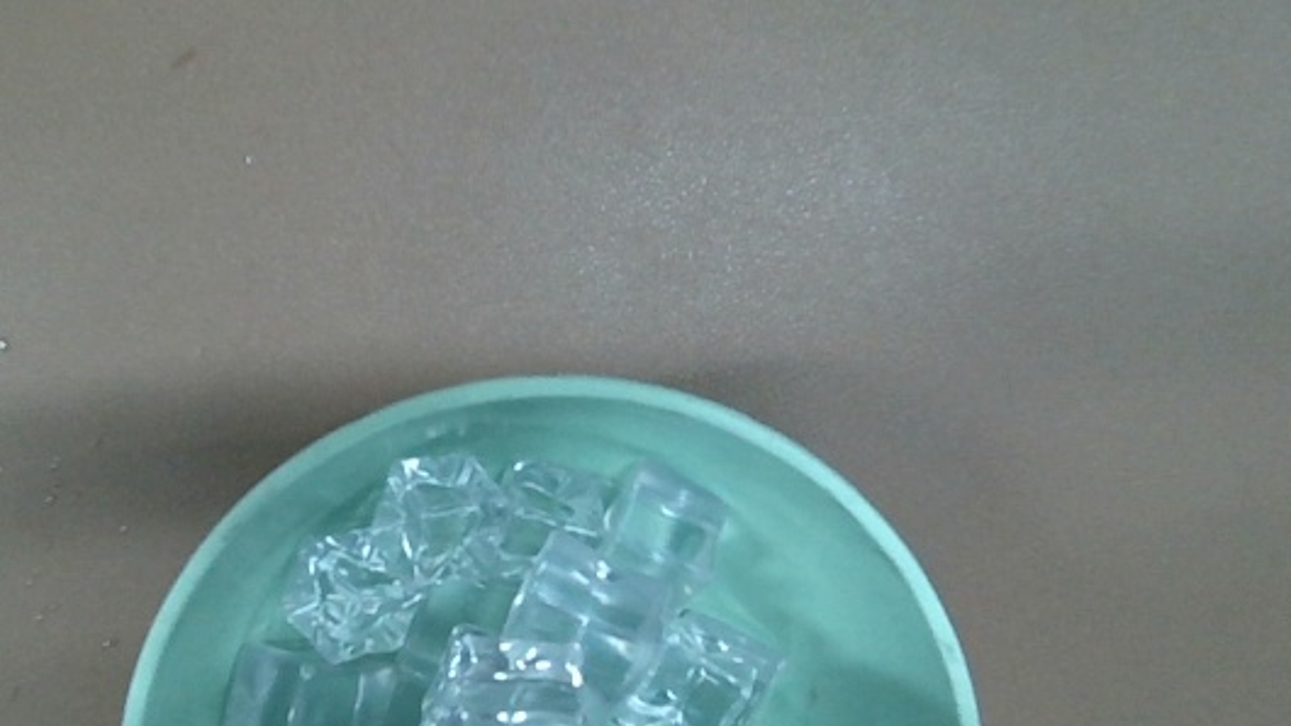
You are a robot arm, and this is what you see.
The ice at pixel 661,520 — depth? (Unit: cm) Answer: 16.8
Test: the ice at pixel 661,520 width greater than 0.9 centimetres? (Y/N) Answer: Y
